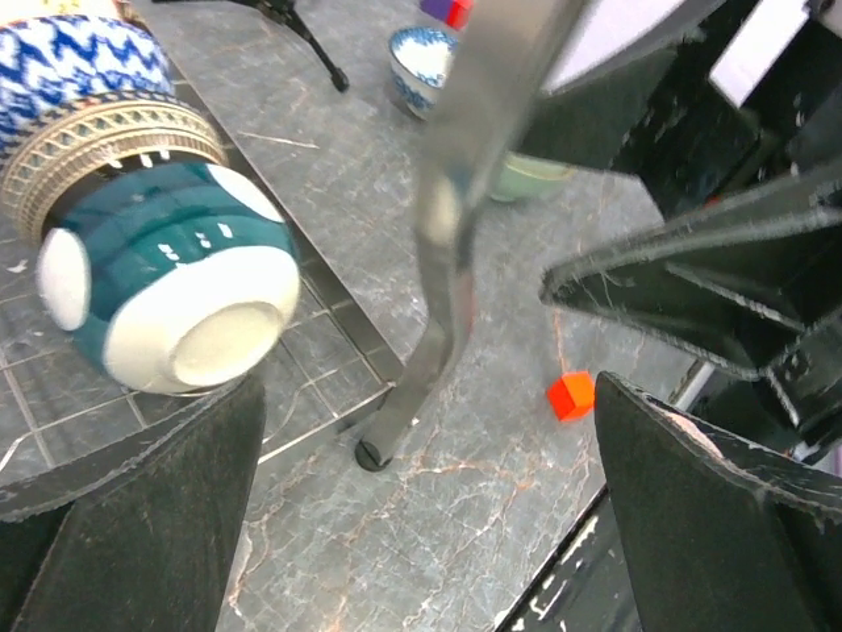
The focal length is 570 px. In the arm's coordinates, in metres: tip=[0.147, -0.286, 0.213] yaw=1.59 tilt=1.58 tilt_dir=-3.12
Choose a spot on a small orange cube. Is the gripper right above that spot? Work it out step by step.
Small orange cube: at (571, 395)
Going straight down, the gripper lands at: (299, 591)
Offset right in the picture ~ 0.170 m
Offset up in the picture ~ 0.137 m
Picture right, in the arm's axes = (cos(yaw), sin(yaw)) = (cos(1.59), sin(1.59)) = (-0.019, 1.000)
Picture up, in the arm's axes = (-sin(yaw), cos(yaw)) = (-1.000, -0.019)
Move = offset right * picture right + offset up * picture up = 0.170 * (-0.019, 1.000) + 0.137 * (-1.000, -0.019) = (-0.140, 0.167) m
New position = tip + move = (0.147, -0.286) + (-0.140, 0.167) = (0.007, -0.119) m
Distance to move = sqrt((-0.140)**2 + 0.167**2) = 0.218 m
Lined up (within 0.02 m)? 0.218 >= 0.02, so no
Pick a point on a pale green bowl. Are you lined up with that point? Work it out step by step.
Pale green bowl: at (532, 177)
Going straight down, the gripper lands at: (299, 591)
Offset right in the picture ~ 0.144 m
Offset up in the picture ~ 0.332 m
Picture right, in the arm's axes = (cos(yaw), sin(yaw)) = (cos(1.59), sin(1.59)) = (-0.019, 1.000)
Picture up, in the arm's axes = (-sin(yaw), cos(yaw)) = (-1.000, -0.019)
Move = offset right * picture right + offset up * picture up = 0.144 * (-0.019, 1.000) + 0.332 * (-1.000, -0.019) = (-0.335, 0.138) m
New position = tip + move = (0.147, -0.286) + (-0.335, 0.138) = (-0.188, -0.148) m
Distance to move = sqrt((-0.335)**2 + 0.138**2) = 0.362 m
Lined up (within 0.02 m)? 0.362 >= 0.02, so no
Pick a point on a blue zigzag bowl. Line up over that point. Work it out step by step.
Blue zigzag bowl: at (51, 59)
Going straight down, the gripper lands at: (299, 591)
Offset right in the picture ~ -0.171 m
Offset up in the picture ~ 0.191 m
Picture right, in the arm's axes = (cos(yaw), sin(yaw)) = (cos(1.59), sin(1.59)) = (-0.019, 1.000)
Picture up, in the arm's axes = (-sin(yaw), cos(yaw)) = (-1.000, -0.019)
Move = offset right * picture right + offset up * picture up = -0.171 * (-0.019, 1.000) + 0.191 * (-1.000, -0.019) = (-0.188, -0.175) m
New position = tip + move = (0.147, -0.286) + (-0.188, -0.175) = (-0.041, -0.461) m
Distance to move = sqrt((-0.188)**2 + (-0.175)**2) = 0.257 m
Lined up to begin with (within 0.02 m)? 0.257 >= 0.02, so no
